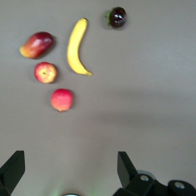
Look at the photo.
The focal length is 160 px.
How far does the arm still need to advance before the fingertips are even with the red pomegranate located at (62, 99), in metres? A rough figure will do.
Approximately 0.38 m
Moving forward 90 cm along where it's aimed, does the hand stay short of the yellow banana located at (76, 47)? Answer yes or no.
No
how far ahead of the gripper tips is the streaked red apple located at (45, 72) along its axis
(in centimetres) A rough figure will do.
Approximately 38 cm
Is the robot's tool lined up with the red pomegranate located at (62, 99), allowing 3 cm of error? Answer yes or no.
No
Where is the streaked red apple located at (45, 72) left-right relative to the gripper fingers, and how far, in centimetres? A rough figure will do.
Left by 11 cm
